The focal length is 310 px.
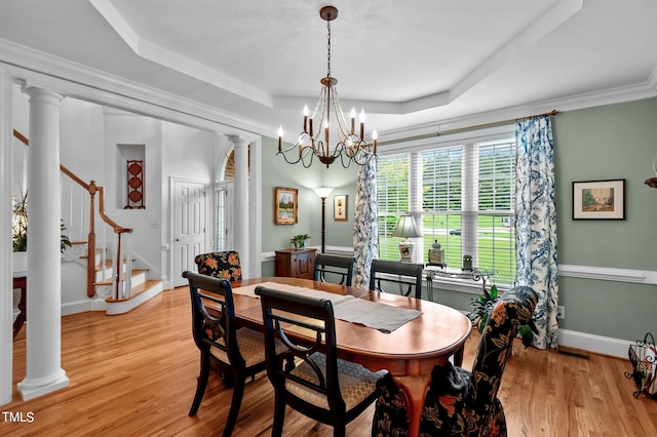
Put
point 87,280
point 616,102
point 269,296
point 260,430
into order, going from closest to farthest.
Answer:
point 269,296
point 260,430
point 616,102
point 87,280

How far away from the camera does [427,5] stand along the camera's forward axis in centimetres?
200

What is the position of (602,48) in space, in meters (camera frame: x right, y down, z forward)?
(2.01, -1.25, 2.32)

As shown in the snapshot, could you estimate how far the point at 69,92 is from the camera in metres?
2.54

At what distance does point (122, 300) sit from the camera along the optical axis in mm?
4352

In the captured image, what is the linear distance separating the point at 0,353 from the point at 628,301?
524 centimetres

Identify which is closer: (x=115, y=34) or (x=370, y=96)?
(x=115, y=34)

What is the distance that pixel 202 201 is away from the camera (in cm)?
646

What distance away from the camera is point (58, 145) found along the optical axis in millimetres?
2533

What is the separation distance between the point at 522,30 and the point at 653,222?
2.20 m

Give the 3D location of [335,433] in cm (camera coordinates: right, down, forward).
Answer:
(3, 103, 150)

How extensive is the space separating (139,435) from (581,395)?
3.14 meters

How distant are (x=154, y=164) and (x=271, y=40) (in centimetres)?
440

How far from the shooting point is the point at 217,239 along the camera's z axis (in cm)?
655

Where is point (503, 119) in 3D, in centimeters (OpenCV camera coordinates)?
(198, -112, 356)

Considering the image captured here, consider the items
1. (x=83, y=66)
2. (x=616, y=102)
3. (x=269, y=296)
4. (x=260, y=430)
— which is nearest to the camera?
(x=269, y=296)

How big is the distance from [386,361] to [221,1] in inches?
90.1

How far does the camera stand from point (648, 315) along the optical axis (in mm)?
2914

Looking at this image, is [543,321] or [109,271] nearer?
[543,321]

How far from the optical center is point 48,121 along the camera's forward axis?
7.95 ft

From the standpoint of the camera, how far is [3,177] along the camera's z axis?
223 cm

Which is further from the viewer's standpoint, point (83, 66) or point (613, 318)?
point (613, 318)

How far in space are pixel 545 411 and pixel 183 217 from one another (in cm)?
597
